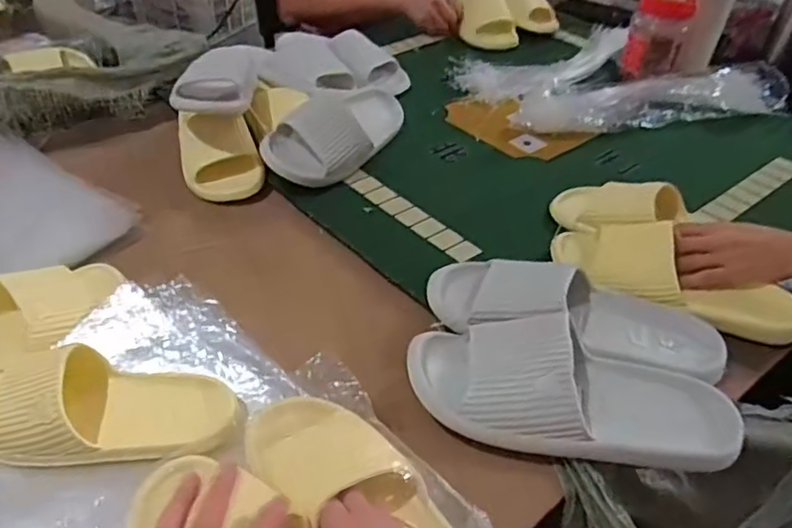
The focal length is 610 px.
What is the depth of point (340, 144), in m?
0.82
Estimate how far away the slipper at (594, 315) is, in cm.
62.2
